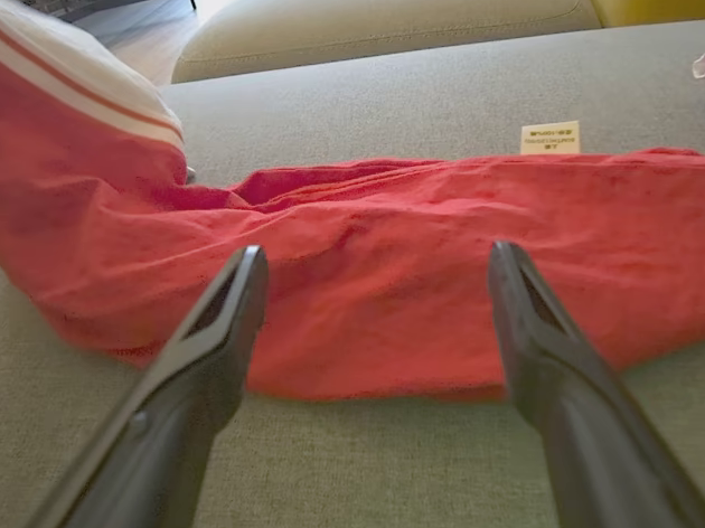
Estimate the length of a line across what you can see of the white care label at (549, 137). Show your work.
True span ≈ 2.6 cm
Endpoints: (522, 137), (579, 137)
Apparent span = 579 − 522 = 57 px
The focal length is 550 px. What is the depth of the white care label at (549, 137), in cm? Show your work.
Distance = focal length × true span / apparent span = 550 × 2.6 / 57 = 25.1 cm
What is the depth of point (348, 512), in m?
0.18
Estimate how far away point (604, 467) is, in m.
0.06
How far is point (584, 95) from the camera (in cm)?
33.7
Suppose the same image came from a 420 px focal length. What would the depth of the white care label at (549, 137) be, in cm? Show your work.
Distance = focal length × true span / apparent span = 420 × 2.6 / 57 = 19.2 cm
